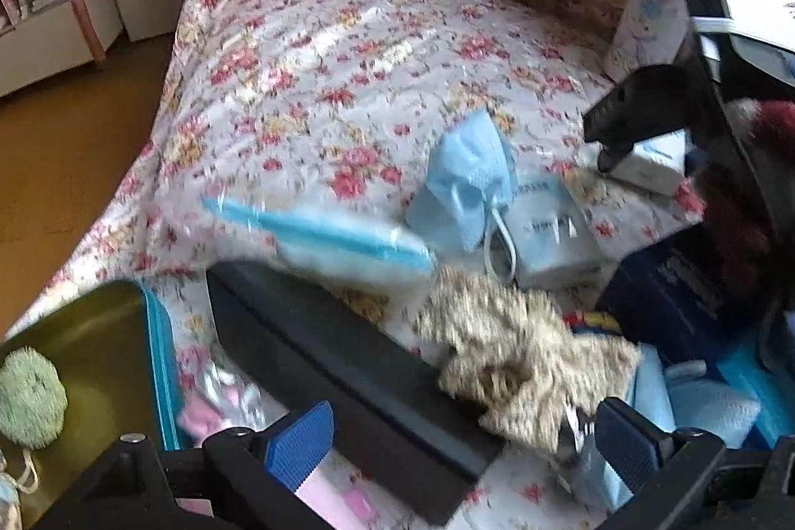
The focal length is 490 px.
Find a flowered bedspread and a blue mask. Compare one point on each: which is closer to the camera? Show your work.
Flowered bedspread: pixel (352, 15), depth ≈ 43.6 cm
Blue mask: pixel (471, 175), depth ≈ 24.1 cm
Depths: 24.1 < 43.6
Closer: blue mask
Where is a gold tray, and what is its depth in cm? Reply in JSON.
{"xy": [98, 339], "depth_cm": 25.3}
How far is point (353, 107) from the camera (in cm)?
36.0
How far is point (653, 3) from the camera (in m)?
0.338
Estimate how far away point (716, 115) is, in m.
0.190
